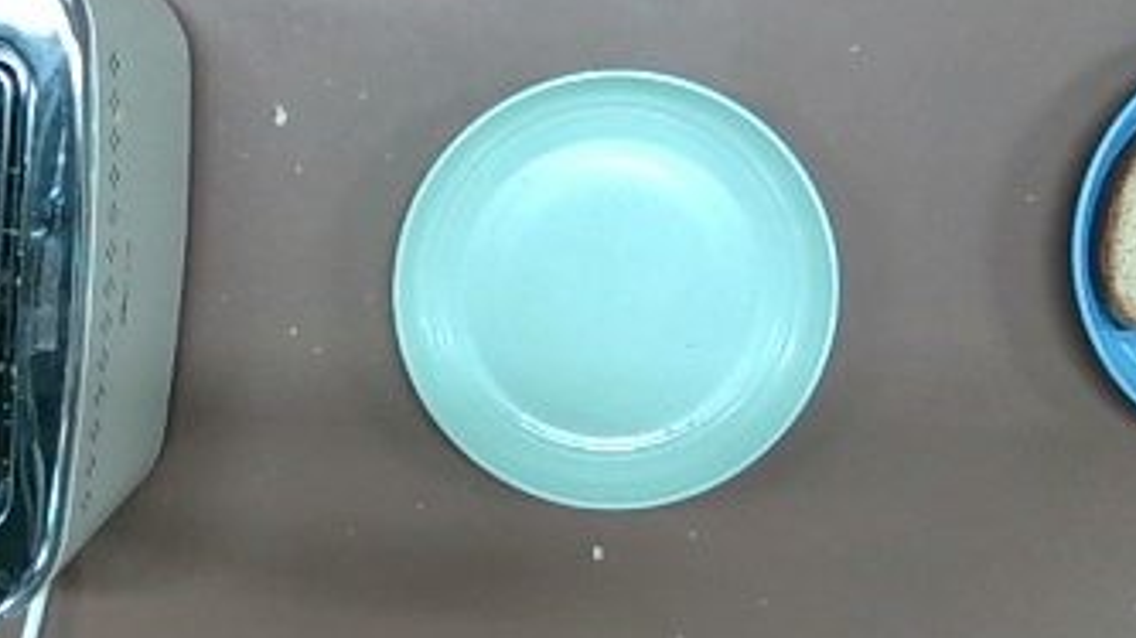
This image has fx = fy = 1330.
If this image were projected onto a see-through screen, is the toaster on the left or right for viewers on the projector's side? Left
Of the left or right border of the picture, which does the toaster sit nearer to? Left
